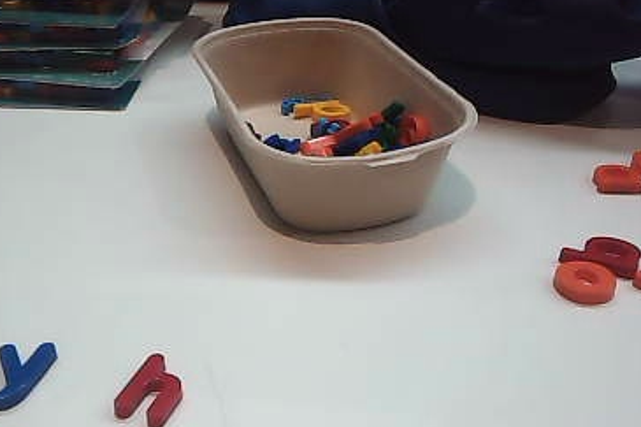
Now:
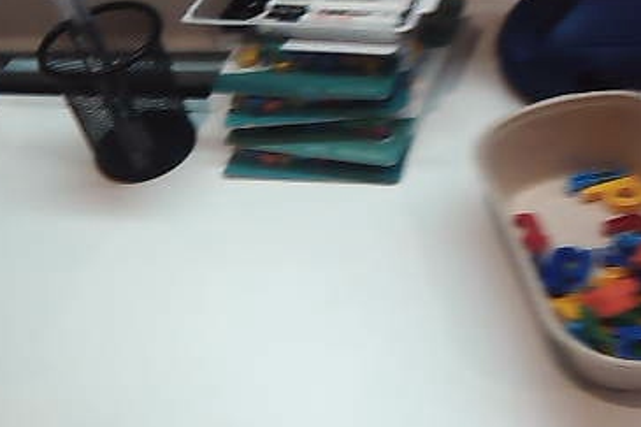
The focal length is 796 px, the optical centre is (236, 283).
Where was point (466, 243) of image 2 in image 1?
[184, 144]
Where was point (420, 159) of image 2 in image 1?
[146, 96]
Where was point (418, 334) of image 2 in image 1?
[128, 204]
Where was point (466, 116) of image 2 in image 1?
[193, 71]
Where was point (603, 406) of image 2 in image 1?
[306, 244]
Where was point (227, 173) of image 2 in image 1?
out of view
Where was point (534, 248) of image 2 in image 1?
hidden
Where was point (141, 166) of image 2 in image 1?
out of view
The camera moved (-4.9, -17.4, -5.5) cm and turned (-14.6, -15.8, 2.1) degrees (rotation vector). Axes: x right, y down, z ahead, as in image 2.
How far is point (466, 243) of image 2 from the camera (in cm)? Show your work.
Match in image 1: (184, 144)
Lens distortion: small
Without the rotation = (184, 144) rotated by (14.6, 15.8, -2.1) degrees = (403, -88)
Disparity in y = -88 − 243 = -331 px
Pixels from centre = -88 − 283 = -371 px
Depth = (focal length × move down − pixels from centre × move ahead) / disparity = (796 × (-17.4) − (-371) × (-5.5)) / (-331) = (-13850.4 − 2040.5) / (-331) = -15890.9 / (-331) = 48.0 cm
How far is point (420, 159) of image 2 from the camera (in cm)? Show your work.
Match in image 1: (146, 96)
Lens distortion: small
Without the rotation = (146, 96) rotated by (14.6, 15.8, -2.1) degrees = (359, -140)
Disparity in y = -140 − 159 = -299 px
Pixels from centre = -140 − 283 = -423 px
Depth = (focal length × move down − pixels from centre × move ahead) / disparity = (796 × (-17.4) − (-423) × (-5.5)) / (-299) = (-13850.4 − 2326.5) / (-299) = -16176.9 / (-299) = 54.1 cm
